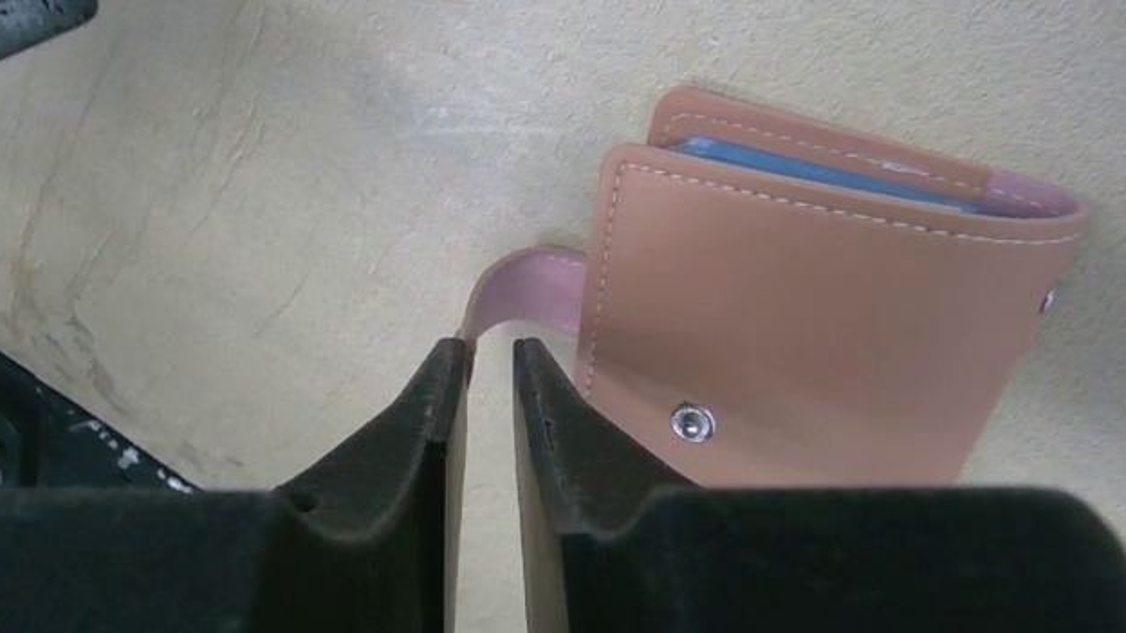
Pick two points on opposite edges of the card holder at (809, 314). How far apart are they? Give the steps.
True span ≈ 8.7 cm
Opposite edges: (559, 249), (1012, 370)
Span in the image = sqrt((1012 - 559)^2 + (370 - 249)^2) = 469 px
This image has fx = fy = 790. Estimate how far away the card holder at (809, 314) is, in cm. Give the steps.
Depth = focal length * true span / span in the image = 790 * 8.7 / 469 = 14.7 cm
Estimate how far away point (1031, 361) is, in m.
0.145
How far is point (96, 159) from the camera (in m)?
0.221
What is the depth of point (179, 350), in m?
0.243
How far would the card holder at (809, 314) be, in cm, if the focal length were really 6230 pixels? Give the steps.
Depth = focal length * true span / span in the image = 6230 * 8.7 / 469 = 115.6 cm
